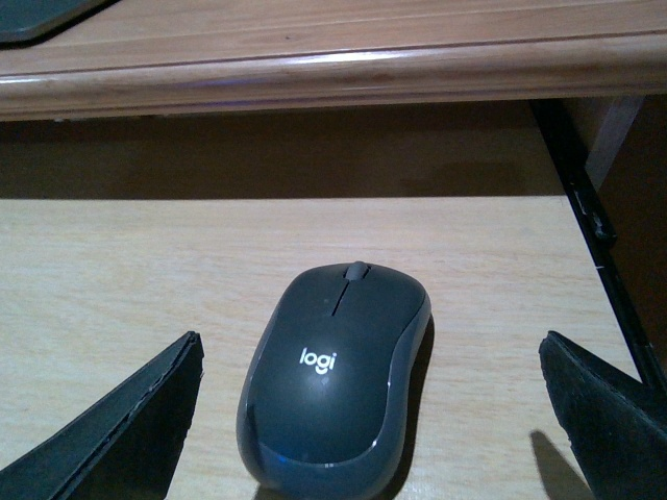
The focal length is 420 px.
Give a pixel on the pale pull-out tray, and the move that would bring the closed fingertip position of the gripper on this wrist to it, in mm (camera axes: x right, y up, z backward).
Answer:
(125, 272), offset (-118, 13, -119)

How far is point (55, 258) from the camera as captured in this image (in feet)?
0.767

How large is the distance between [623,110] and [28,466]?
25.7 cm

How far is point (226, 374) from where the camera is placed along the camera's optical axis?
0.545 feet

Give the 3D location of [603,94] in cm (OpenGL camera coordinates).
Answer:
(12.4, 7.4, -18.8)

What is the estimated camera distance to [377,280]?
157 mm

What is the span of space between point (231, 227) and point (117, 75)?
96mm

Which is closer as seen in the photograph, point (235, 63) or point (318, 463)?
point (318, 463)

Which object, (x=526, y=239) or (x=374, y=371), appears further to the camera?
(x=526, y=239)

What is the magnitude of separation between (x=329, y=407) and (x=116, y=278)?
15.3 centimetres

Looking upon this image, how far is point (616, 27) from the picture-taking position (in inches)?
7.28

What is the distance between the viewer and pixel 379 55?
0.194 m

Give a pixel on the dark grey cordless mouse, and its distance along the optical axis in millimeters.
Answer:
(336, 375), 123 millimeters

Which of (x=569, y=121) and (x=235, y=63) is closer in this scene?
(x=235, y=63)

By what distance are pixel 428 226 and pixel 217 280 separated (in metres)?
0.111

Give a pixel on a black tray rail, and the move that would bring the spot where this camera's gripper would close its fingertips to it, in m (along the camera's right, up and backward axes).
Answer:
[594,229], offset (0.114, 0.034, -0.092)

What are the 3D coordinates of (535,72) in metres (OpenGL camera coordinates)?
(0.091, 0.082, -0.185)

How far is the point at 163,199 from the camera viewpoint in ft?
0.872

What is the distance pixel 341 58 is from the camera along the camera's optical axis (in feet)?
0.641

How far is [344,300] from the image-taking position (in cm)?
14.6
